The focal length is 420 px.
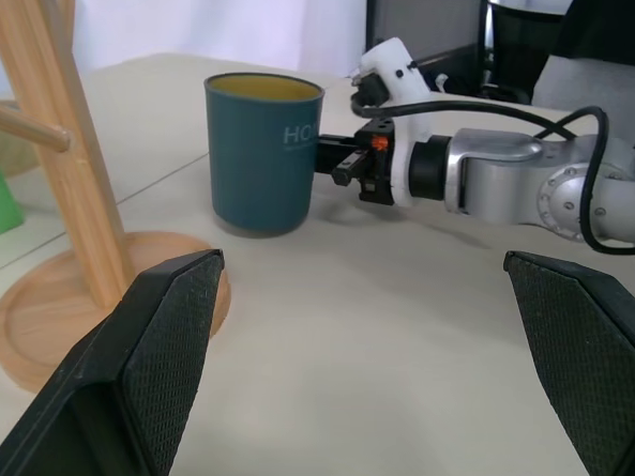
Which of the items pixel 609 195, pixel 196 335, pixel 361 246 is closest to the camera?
pixel 196 335

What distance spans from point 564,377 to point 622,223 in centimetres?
20.9

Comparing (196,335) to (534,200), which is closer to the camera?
(196,335)

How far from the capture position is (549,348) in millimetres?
82

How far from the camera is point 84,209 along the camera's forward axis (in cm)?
20.6

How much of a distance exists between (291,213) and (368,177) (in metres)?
0.06

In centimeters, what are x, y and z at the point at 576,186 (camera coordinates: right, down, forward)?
(14.9, -3.0, 23.8)

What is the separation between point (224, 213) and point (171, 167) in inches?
5.14

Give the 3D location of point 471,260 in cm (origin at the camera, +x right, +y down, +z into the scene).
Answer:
(10.9, 1.6, 29.7)

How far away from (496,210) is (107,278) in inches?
9.25

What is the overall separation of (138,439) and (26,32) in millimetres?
170

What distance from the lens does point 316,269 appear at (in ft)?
0.94

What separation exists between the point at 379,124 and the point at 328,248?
96 millimetres

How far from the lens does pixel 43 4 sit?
0.530 feet

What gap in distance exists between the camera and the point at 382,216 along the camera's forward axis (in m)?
0.34

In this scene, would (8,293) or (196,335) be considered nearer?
(196,335)

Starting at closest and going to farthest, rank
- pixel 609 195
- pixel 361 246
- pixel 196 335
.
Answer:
pixel 196 335 → pixel 609 195 → pixel 361 246

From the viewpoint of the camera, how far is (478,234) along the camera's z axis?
0.32 metres

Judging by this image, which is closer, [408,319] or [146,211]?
[408,319]

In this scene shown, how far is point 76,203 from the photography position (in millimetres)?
203

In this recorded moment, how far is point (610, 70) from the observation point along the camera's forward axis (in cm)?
79.1

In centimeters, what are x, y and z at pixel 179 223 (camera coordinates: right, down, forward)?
(-10.7, -1.2, 32.9)

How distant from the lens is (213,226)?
326 mm
